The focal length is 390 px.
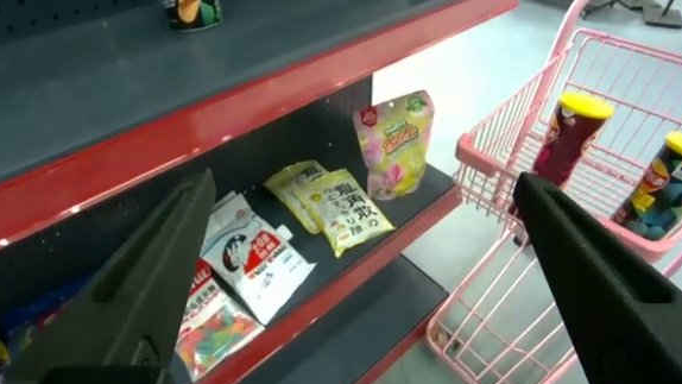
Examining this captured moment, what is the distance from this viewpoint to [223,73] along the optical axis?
35.2 centimetres

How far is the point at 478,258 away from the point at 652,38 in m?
2.70

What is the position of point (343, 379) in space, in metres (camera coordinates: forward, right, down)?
(0.871, 0.006, 0.428)

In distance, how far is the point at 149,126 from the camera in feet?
1.00

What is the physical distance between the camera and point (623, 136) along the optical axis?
1.90m

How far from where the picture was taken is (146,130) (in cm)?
30.4

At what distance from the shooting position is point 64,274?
0.62m

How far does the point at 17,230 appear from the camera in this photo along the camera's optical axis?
0.881ft

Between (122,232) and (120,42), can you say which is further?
(122,232)

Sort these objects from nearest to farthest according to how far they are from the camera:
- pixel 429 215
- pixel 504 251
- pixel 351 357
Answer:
1. pixel 429 215
2. pixel 351 357
3. pixel 504 251

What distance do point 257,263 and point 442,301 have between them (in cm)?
57.1

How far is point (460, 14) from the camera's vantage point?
1.572ft

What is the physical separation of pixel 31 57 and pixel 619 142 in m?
2.19

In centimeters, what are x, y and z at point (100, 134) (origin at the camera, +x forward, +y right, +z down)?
(29.6, -18.5, -4.3)

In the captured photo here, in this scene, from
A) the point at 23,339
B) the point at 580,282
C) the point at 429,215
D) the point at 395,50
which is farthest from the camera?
the point at 429,215

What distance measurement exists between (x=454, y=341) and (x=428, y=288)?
14.6 centimetres

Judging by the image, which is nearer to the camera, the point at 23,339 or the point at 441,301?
the point at 23,339

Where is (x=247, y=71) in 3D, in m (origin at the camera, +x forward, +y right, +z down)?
(0.350, -0.084, -0.107)

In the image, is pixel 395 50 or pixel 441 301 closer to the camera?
pixel 395 50

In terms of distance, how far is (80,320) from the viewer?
0.07 meters

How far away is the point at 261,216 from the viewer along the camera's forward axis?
747mm

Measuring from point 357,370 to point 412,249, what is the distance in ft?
1.52

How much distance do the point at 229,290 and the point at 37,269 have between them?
0.30 metres
